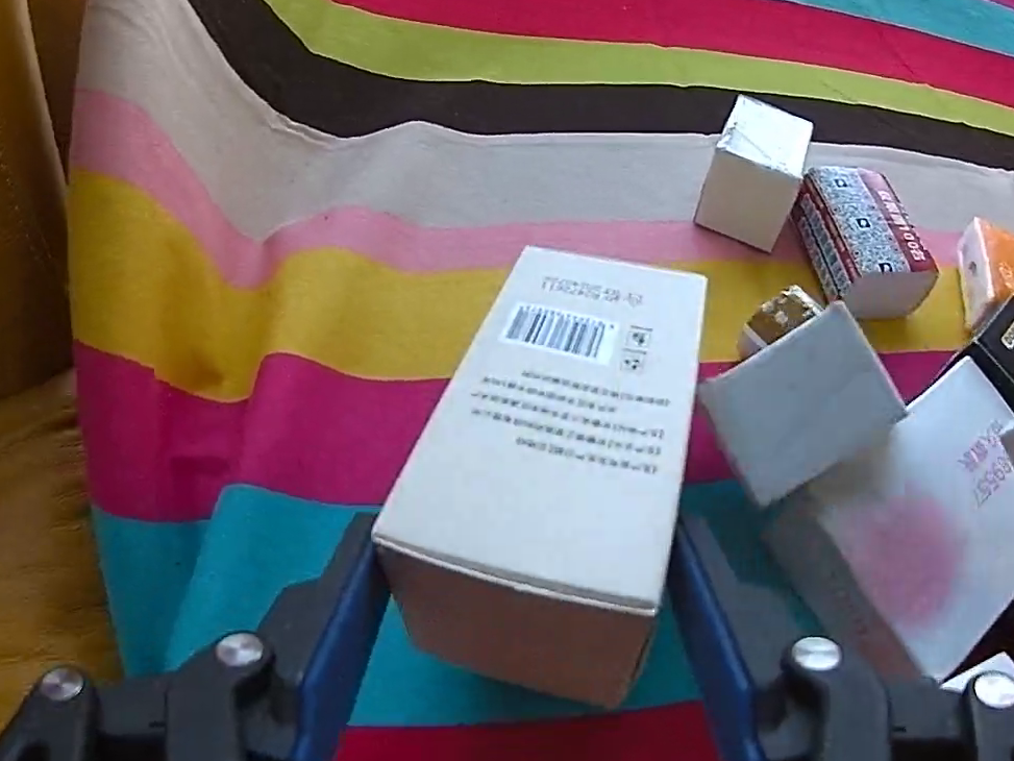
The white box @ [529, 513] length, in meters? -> I make the white box @ [529, 513] about 0.097 meters.
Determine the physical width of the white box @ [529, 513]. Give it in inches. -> It measures about 1.9 inches.
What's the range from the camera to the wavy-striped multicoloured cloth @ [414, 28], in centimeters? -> Roughly 29.6 centimeters.
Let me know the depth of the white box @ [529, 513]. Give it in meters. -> Somewhere near 0.106 meters.
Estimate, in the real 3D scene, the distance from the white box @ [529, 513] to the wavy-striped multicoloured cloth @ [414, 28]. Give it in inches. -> roughly 11.1 inches
